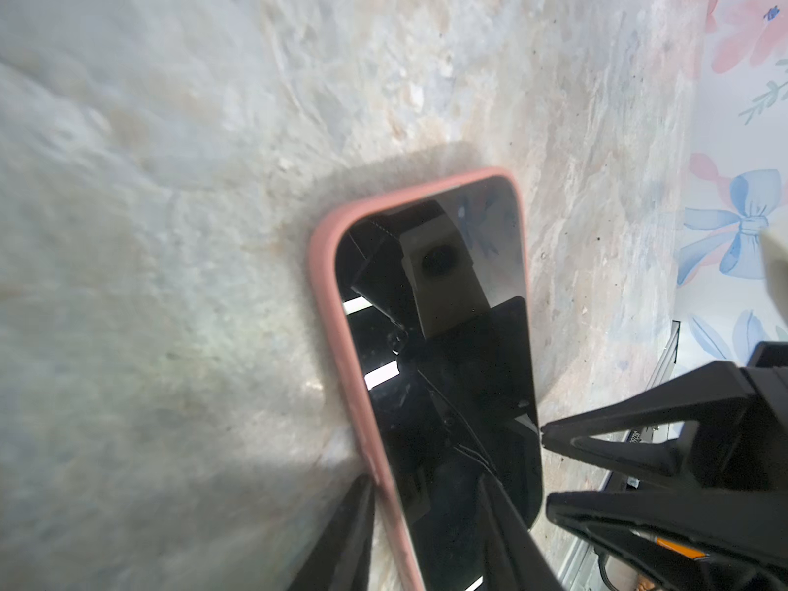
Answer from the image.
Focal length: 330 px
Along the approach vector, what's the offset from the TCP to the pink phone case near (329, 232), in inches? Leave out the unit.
0.3
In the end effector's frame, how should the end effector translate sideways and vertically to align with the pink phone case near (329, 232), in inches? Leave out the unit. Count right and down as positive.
-0.8, -2.7
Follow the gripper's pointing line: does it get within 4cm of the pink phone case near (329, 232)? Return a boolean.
false
